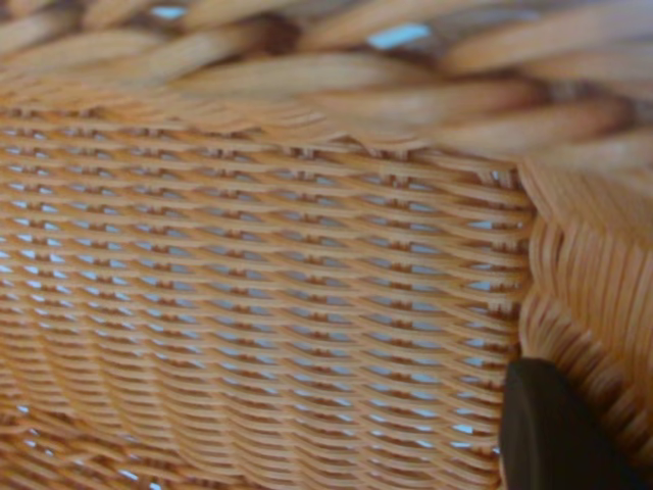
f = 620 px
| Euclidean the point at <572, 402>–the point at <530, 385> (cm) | 0.8 |
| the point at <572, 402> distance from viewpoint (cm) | 10.6 |
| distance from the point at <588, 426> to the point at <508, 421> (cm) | 2.4 |
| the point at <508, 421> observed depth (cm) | 12.2 |
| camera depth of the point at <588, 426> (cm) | 9.9 |
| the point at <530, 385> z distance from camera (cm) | 11.2 |
